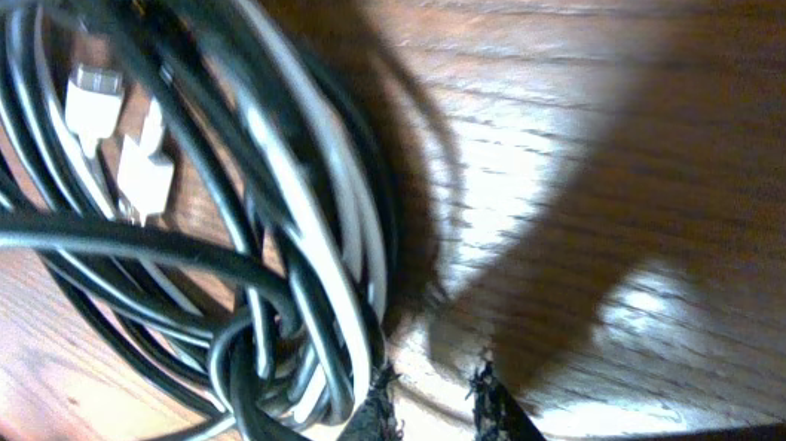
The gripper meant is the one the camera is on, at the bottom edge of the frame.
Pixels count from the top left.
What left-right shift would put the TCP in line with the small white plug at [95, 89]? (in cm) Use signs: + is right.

-7.6

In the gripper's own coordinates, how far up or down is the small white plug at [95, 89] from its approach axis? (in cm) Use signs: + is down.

-5.9

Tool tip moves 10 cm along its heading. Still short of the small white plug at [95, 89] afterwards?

No

